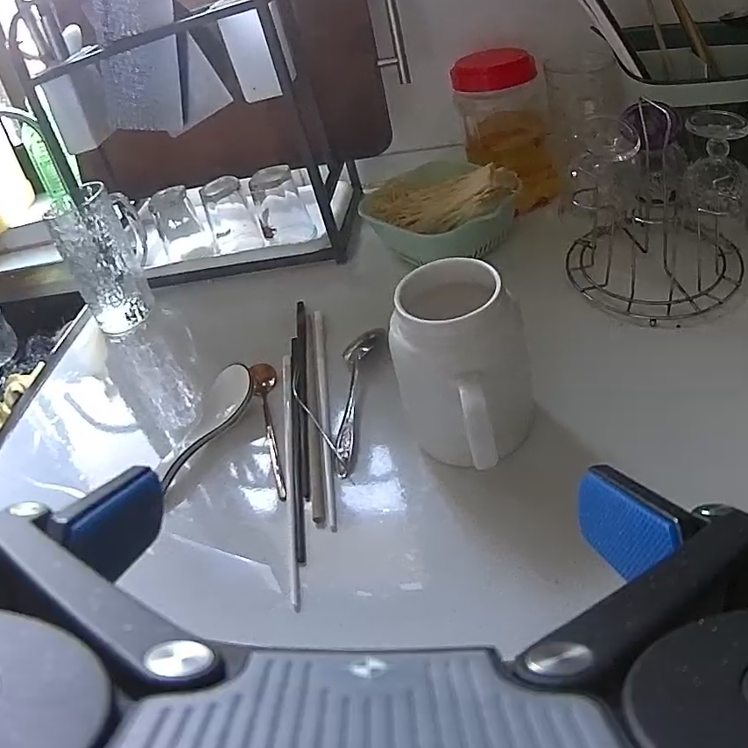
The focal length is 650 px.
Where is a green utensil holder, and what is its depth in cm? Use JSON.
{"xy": [690, 60], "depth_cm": 56.5}
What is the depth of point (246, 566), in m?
0.402
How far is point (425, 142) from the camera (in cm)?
76.3
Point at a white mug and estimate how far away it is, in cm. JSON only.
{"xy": [462, 358], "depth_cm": 37.2}
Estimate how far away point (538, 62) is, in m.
0.666
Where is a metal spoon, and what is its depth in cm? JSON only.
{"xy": [363, 346], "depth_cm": 55.7}
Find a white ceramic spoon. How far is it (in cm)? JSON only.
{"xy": [213, 419], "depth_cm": 52.1}
